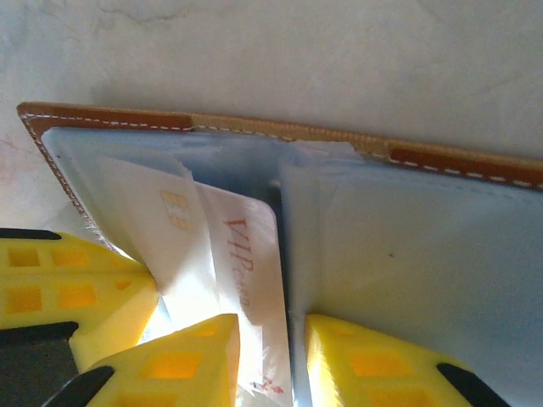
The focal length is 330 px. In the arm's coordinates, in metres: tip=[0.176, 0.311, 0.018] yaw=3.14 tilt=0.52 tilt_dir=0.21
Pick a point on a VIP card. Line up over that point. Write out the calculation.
VIP card: pixel (248, 255)
Going straight down, the gripper lands at: (272, 330)
Error right in the image ≈ -0.005 m
Error up in the image ≈ 0.027 m
Image right, in the arm's axes = (cos(yaw), sin(yaw)) = (cos(3.14), sin(3.14)) = (-1.000, 0.002)
Image up, in the arm's axes = (-sin(yaw), cos(yaw)) = (-0.002, -1.000)
Move = error right × image right + error up × image up = -0.005 × (-1.000, 0.002) + 0.027 × (-0.002, -1.000) = (0.005, -0.027) m
Goal = tip + move = (0.176, 0.311) + (0.005, -0.027) = (0.181, 0.284) m
Length of the move = √(0.005² + (-0.027)²) = 0.027 m
Lined up already (within 0.02 m)? 0.027 ≥ 0.02, so no
